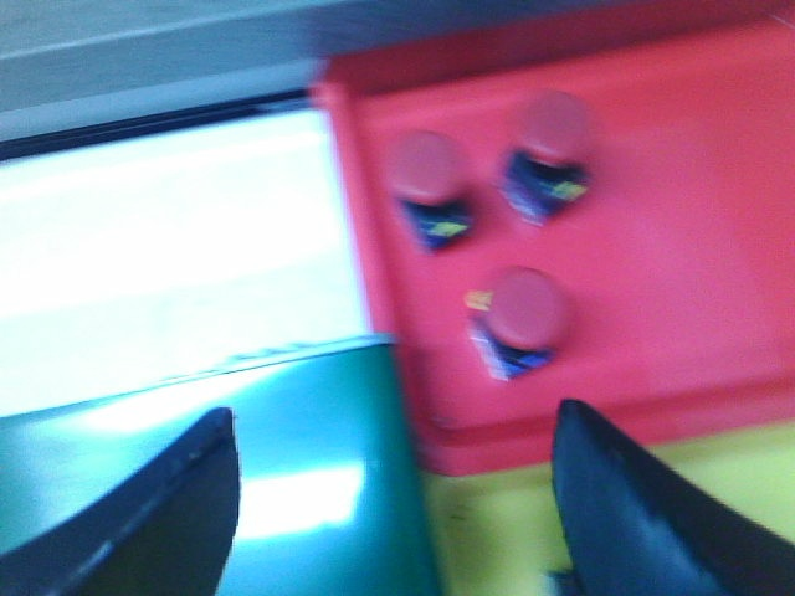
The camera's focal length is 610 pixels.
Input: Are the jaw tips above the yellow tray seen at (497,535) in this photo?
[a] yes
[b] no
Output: [a]
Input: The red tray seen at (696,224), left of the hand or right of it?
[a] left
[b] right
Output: [b]
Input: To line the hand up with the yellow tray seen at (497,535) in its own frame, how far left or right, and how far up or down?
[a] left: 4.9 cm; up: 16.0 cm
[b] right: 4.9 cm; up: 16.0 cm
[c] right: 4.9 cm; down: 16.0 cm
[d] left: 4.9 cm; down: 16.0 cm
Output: [c]
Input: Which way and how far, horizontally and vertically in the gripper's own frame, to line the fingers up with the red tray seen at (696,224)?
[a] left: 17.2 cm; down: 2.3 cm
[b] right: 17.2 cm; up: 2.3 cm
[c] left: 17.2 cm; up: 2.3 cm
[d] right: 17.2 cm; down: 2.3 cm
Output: [d]
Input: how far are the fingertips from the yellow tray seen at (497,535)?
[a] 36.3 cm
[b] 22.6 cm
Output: [b]
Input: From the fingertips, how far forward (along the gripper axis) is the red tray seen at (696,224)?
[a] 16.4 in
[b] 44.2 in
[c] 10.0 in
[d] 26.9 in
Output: [c]
